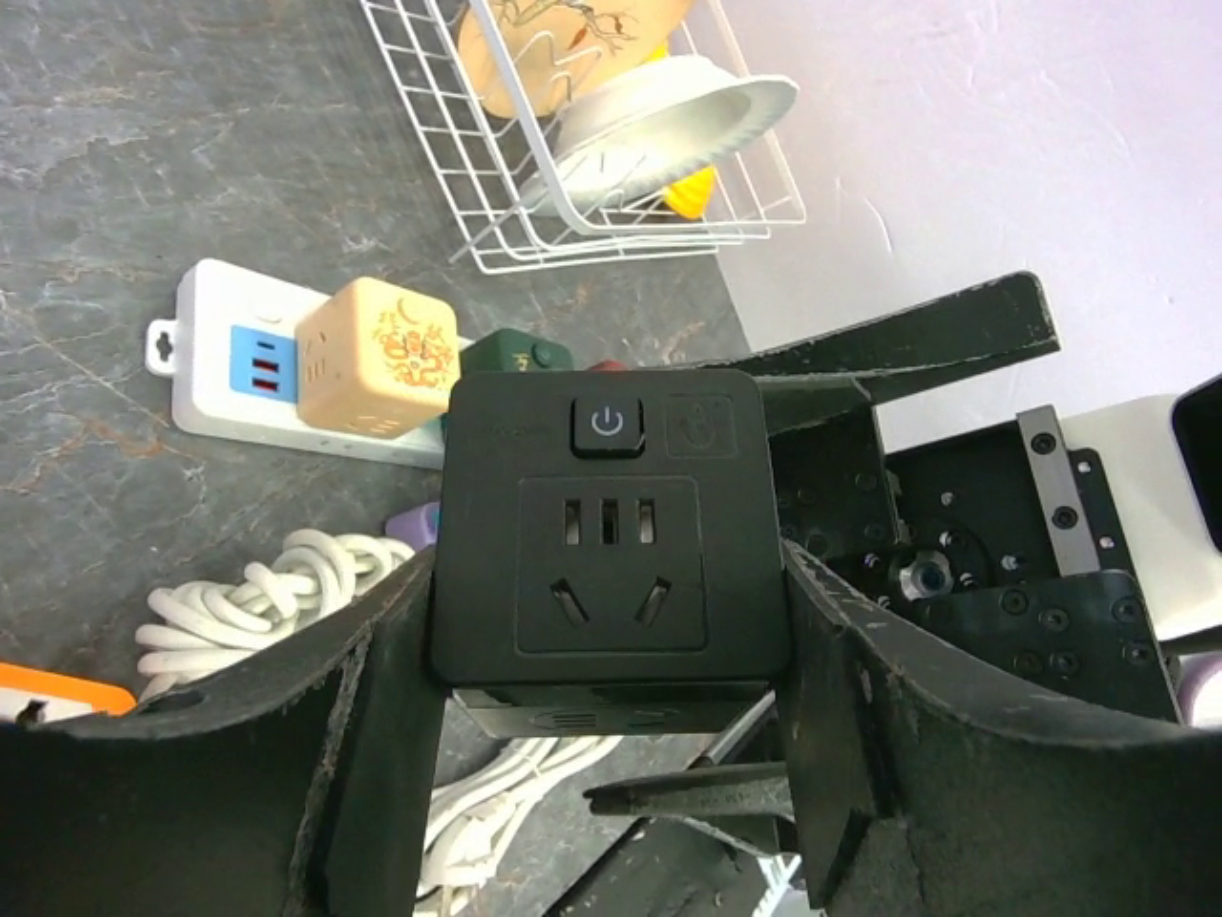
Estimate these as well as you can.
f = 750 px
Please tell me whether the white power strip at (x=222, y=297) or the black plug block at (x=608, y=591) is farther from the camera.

white power strip

